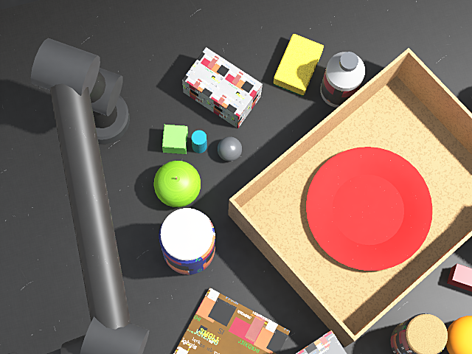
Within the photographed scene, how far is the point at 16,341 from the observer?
1716 millimetres

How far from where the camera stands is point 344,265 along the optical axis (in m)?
1.755

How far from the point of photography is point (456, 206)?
178.4cm

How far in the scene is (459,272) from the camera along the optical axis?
5.634 ft

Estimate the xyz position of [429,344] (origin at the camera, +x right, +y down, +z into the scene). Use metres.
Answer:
(0.299, 0.260, 1.590)

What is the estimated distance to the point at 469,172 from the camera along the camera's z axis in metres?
1.799

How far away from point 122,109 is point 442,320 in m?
0.655

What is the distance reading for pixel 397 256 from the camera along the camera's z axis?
1.746 m

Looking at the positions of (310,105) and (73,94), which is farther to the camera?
(310,105)

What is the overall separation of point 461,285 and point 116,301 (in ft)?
2.088

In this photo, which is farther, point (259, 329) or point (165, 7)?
point (165, 7)

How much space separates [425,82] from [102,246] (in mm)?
666

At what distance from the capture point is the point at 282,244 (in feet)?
5.779

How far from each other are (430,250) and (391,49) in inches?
14.64

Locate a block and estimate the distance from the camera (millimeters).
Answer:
(175, 139), 1764 millimeters

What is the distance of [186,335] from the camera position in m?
1.711

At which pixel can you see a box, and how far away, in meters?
(222, 87), 1.756 meters

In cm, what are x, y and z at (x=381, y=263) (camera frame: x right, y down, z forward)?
(24.7, 14.7, 174.2)

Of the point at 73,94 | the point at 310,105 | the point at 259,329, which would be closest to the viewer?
the point at 73,94
